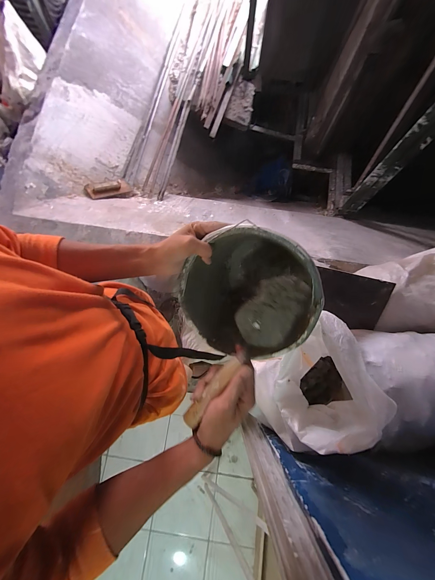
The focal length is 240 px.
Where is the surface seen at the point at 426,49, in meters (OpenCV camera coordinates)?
(1.082, -1.245, 1.227)

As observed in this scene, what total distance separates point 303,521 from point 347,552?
0.118 meters

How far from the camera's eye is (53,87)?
1303mm

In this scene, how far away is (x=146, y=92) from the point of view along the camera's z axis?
1.754 m

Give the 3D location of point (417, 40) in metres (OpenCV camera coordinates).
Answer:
(1.022, -1.274, 1.211)

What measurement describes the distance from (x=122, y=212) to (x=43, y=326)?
1217 mm

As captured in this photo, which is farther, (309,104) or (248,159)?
(248,159)

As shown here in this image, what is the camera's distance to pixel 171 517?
1.244m

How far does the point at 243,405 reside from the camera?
1.131ft

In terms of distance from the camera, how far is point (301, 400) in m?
0.684

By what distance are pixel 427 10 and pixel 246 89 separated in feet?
4.273

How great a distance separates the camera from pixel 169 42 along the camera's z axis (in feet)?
6.137

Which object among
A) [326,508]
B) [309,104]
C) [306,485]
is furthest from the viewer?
[309,104]

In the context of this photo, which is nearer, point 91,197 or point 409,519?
point 409,519

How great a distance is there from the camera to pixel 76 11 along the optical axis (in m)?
1.459

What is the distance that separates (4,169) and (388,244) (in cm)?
209.6

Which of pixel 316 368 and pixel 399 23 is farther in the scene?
pixel 399 23

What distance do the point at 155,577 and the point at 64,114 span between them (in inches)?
97.69

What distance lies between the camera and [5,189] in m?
1.172

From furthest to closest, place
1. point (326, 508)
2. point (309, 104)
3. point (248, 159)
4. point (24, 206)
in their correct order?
point (248, 159) → point (309, 104) → point (24, 206) → point (326, 508)

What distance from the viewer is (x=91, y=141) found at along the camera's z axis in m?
1.446

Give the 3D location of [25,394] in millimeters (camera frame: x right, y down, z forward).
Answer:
(-149, 81, 184)

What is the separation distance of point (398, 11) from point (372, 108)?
47.6 cm
